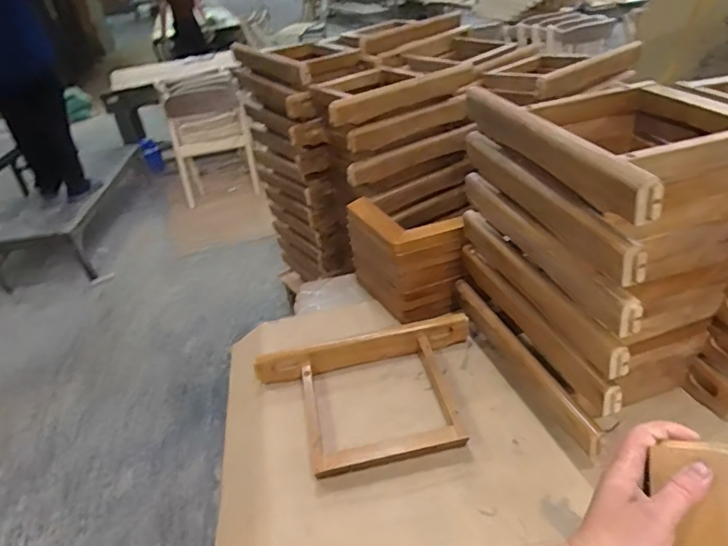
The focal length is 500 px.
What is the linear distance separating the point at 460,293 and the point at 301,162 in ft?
2.582

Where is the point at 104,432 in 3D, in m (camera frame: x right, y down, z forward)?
(-1.054, 0.649, 2.049)

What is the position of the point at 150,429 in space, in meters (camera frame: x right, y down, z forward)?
(-0.850, 0.623, 2.011)

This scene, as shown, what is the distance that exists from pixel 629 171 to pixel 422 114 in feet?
3.155

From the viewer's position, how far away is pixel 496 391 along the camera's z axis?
1.056m

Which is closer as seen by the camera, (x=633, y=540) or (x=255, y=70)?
(x=633, y=540)

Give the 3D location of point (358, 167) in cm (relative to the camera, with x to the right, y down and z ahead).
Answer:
(-1.6, -29.7, 142.0)

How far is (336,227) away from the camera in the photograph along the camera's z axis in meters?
1.868

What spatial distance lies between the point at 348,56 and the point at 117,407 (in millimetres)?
1697

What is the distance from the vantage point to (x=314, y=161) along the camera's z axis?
1704 millimetres

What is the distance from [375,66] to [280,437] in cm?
125.0

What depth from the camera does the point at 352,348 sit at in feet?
3.788

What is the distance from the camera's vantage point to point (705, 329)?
922mm

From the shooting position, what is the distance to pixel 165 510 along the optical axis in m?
1.755

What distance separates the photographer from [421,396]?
42.42 inches

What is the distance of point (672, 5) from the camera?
2.044 m

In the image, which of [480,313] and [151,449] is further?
[151,449]

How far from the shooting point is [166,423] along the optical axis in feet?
6.631

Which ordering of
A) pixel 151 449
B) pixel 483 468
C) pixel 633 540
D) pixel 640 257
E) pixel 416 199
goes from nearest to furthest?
1. pixel 633 540
2. pixel 640 257
3. pixel 483 468
4. pixel 416 199
5. pixel 151 449

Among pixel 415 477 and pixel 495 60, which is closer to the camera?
pixel 415 477

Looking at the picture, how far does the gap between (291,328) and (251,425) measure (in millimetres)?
297

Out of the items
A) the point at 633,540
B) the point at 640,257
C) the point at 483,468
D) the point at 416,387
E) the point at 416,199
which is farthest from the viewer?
the point at 416,199

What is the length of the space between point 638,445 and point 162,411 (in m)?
2.046
